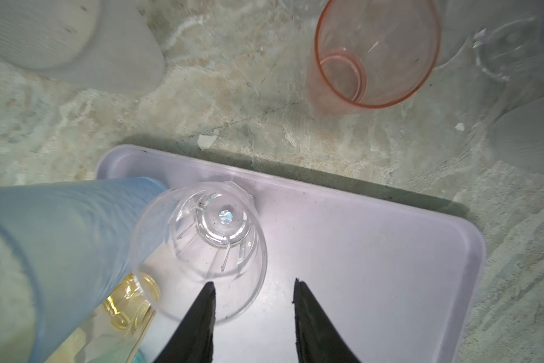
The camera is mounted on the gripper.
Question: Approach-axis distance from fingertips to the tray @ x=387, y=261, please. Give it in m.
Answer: ~0.088 m

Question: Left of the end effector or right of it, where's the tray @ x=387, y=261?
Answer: Right

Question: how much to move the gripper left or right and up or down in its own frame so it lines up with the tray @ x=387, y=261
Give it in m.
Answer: 0.136 m to the right / 0.081 m down

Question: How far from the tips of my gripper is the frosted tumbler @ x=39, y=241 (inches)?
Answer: ~3.4 in

